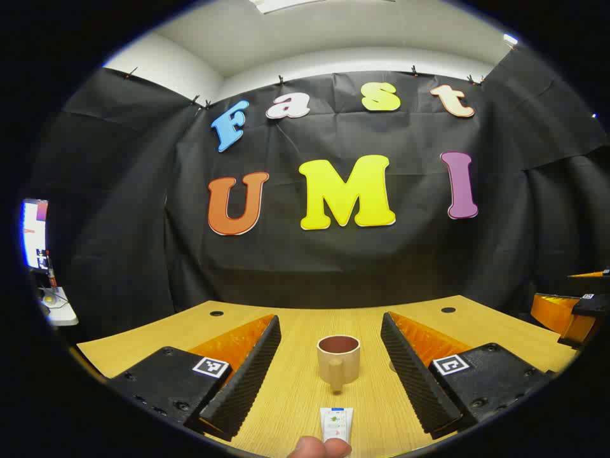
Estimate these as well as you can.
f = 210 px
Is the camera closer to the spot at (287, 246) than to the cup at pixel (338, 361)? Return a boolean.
False
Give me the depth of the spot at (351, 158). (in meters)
0.697
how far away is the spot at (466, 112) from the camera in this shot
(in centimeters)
59.6
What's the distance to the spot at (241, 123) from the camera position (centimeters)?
83.9
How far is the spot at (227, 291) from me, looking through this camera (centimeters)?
74.9
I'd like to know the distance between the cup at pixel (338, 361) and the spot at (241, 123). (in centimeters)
107.0
